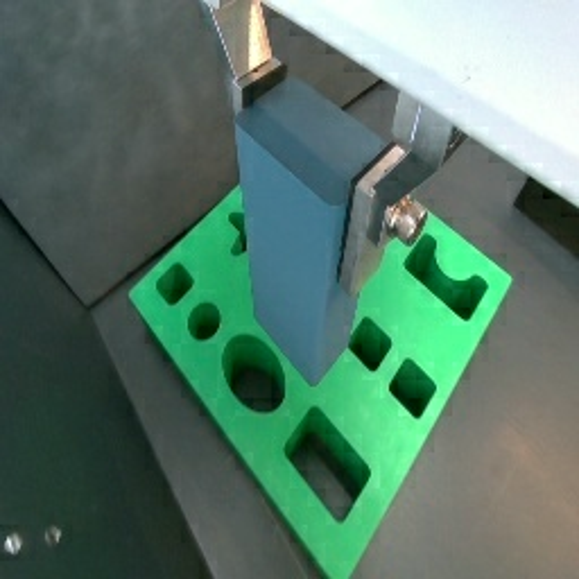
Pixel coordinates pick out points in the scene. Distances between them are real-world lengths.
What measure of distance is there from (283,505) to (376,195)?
0.582ft

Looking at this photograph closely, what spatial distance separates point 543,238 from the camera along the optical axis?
14.60 inches

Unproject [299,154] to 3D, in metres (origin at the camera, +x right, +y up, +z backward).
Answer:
(0.006, 0.036, -0.123)

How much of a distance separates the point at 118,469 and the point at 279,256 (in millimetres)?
177

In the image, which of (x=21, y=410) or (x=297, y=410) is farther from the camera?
(x=297, y=410)

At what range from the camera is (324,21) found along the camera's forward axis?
82mm

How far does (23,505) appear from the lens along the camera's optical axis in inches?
6.41

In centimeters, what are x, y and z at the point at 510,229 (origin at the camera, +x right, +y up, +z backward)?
(24.4, 5.0, -37.6)

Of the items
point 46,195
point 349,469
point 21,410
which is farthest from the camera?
point 46,195

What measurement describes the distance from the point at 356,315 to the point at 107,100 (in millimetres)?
275

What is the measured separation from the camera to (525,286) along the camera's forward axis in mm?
348

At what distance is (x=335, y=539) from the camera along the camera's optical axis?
22.1cm

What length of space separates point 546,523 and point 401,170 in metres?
0.277

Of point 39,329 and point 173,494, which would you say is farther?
point 173,494

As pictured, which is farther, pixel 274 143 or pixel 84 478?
pixel 84 478

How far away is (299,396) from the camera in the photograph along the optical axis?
25.8cm

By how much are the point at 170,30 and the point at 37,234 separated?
19.5 cm

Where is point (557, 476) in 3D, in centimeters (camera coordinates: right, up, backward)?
(21.7, -10.9, -27.8)

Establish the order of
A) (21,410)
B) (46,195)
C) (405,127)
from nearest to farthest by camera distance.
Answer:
(405,127)
(21,410)
(46,195)

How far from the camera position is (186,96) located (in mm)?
366

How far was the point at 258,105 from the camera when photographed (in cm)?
13.6

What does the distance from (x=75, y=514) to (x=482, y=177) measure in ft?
1.472

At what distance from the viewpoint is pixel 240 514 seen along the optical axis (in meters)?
0.272
